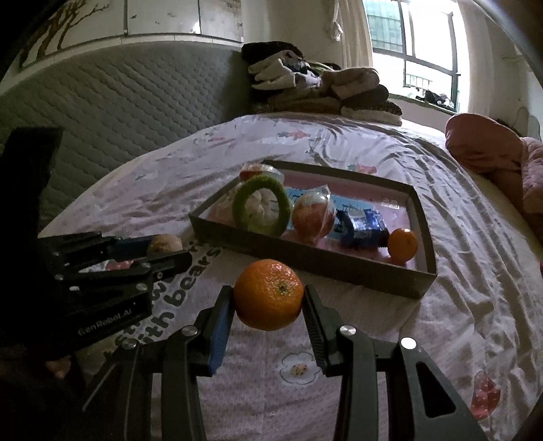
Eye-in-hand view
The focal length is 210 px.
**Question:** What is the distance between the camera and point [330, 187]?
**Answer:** Roughly 356 mm.

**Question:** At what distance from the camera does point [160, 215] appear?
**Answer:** 326 mm, roughly.

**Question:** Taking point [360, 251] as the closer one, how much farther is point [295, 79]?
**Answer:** Point [295, 79] sits 793 mm further back.

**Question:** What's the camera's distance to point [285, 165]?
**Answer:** 399 mm or so.

